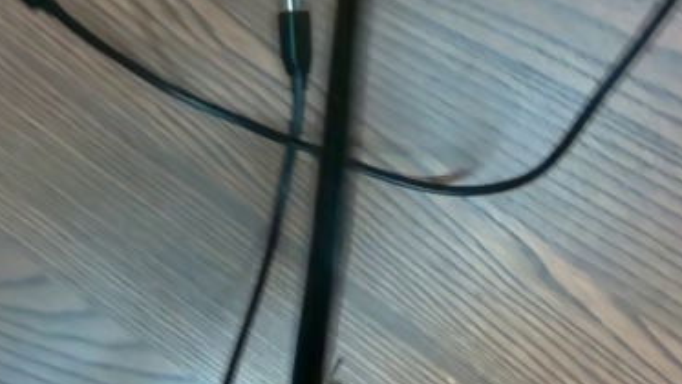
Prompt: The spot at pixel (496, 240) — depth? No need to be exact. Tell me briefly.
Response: Estimated at 0.30 metres.

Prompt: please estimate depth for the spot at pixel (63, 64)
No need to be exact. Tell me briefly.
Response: 0.28 metres from the camera.

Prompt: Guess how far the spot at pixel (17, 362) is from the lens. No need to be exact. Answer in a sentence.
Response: I'd estimate 0.30 metres.

